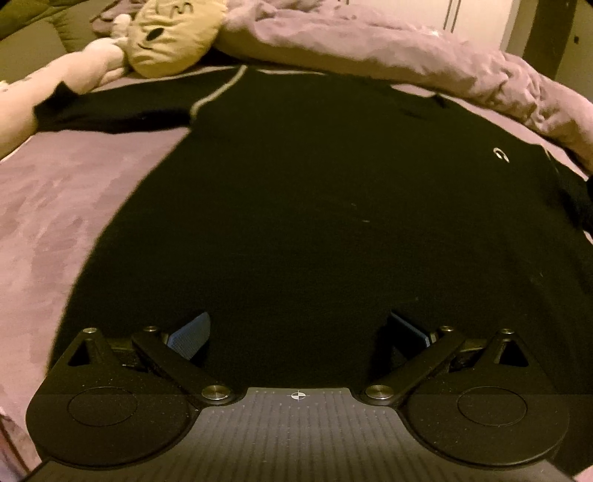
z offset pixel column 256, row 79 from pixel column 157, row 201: 17.8cm
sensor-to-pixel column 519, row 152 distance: 34.0cm
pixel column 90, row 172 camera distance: 25.6cm
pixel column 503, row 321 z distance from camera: 16.2cm
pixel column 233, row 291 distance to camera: 16.8cm
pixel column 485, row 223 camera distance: 22.6cm
